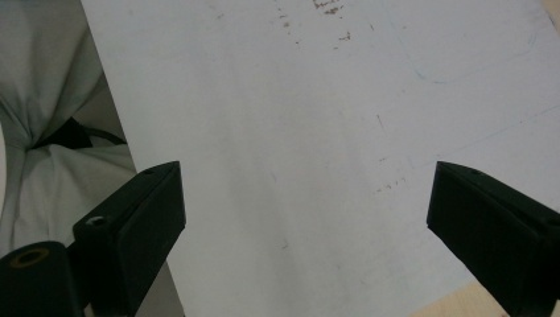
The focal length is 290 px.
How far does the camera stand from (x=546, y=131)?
319mm

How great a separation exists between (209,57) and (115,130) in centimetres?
58.1

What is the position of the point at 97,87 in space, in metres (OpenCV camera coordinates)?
(-0.284, -0.109, 0.443)

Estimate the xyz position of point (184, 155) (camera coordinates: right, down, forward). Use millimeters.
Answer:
(-87, -3, 262)

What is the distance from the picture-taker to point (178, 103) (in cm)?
26.9

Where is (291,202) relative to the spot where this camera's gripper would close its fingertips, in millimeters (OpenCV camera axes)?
(2, 35, 155)

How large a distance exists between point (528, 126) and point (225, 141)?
33.3 centimetres

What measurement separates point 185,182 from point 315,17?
0.708 ft

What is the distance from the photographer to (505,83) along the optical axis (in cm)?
32.3

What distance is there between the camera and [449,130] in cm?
30.3

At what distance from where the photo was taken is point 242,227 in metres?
0.258

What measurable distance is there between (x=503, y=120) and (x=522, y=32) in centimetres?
11.9

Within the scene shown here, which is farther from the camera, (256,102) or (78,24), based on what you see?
(78,24)

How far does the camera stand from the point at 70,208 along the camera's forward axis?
13.70 inches

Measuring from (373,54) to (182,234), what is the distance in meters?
0.262

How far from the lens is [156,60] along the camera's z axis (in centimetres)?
27.4

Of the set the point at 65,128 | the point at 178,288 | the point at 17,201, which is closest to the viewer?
the point at 178,288

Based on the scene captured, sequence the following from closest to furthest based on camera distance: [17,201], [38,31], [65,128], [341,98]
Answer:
[341,98]
[17,201]
[38,31]
[65,128]

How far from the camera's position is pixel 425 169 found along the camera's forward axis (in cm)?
29.1

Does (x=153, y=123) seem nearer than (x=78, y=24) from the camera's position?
Yes

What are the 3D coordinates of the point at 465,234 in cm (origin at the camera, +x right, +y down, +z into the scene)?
(5.3, 2.2, 8.2)

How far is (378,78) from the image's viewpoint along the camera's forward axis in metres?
0.302

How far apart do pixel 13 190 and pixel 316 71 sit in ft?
1.228

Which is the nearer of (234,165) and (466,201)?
(466,201)

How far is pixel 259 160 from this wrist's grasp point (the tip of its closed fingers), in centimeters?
16.0

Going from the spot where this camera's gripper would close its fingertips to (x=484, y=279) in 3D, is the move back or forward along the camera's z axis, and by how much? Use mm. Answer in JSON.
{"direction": "back", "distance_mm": 37}

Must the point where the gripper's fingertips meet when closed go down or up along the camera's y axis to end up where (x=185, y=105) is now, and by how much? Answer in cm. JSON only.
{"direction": "up", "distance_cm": 5.7}
